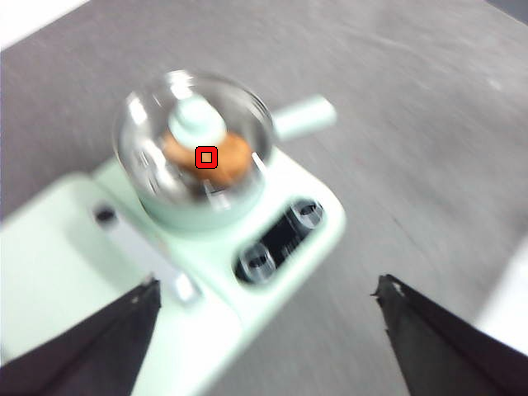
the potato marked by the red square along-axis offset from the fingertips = 24.5 centimetres.
